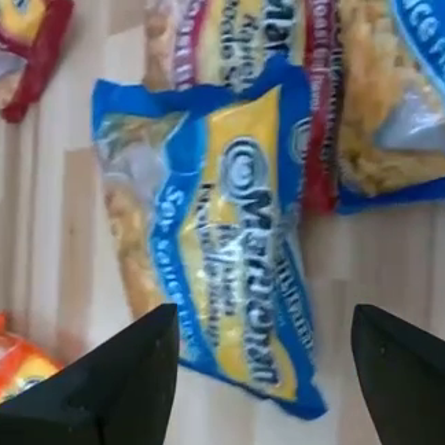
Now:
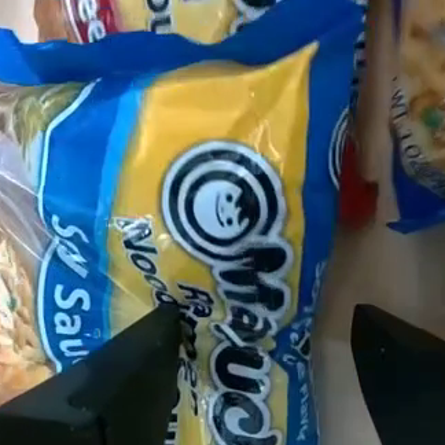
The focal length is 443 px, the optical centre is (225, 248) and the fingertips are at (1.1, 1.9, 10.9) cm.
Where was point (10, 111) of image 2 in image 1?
[145, 132]
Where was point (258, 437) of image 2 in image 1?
[269, 325]
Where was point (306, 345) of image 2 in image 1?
[290, 260]
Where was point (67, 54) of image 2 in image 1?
[172, 98]
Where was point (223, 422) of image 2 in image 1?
[249, 317]
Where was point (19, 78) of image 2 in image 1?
[148, 113]
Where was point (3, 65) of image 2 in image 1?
[138, 106]
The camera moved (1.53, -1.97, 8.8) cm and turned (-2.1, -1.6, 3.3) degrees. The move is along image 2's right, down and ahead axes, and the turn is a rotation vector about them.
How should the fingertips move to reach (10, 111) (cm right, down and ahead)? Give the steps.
In image 1: (145, 132)
Lens distortion: small
With the camera's turn undone = (145, 132) rotated by (2.1, 1.6, -3.3) degrees = (150, 120)
Shift in x = 150 − 10 = 140 px
Pixels from centre = 150 − 225 = -75 px
Depth = (focal length × move right − pixels from centre × move ahead) / shift = (443 × 1.53 − (-75) × 8.8) / 140 = (677.79 − (-660)) / 140 = 1337.79 / 140 = 9.6 cm
Right of the camera = (x − centre x) × depth / focal length = (10 − 225) × 9.6 / 443 = -4.7 cm
Down from the camera = (y − centre y) × depth / focal length = (111 − 248) × 9.6 / 443 = -3.0 cm
Offset = (right, down, depth) − fingertips = (-4.7, -3.0, 9.6) − (1.1, 1.9, 10.9) = (-5.8, -4.9, -1.3) cm
Between the fingers? no
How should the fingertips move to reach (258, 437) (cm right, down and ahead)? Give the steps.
In image 1: (269, 325)
Lens distortion: small
With the camera's turn undone = (269, 325) rotated by (2.1, 1.6, -3.3) degrees = (285, 306)
Shift in y = 306 − 437 = -131 px
Pixels from centre = 306 − 248 = 58 px
Depth = (focal length × move down − pixels from centre × move ahead) / shift = (443 × (-1.97) − 58 × 8.8) / (-131) = (-872.71 − 510.4) / (-131) = -1383.11 / (-131) = 10.6 cm
Right of the camera = (x − centre x) × depth / focal length = (258 − 225) × 10.6 / 443 = 0.8 cm
Down from the camera = (y − centre y) × depth / focal length = (437 − 248) × 10.6 / 443 = 4.5 cm
Offset = (right, down, depth) − fingertips = (0.8, 4.5, 10.6) − (1.1, 1.9, 10.9) = (-0.3, 2.6, -0.3) cm
Between the fingers? no
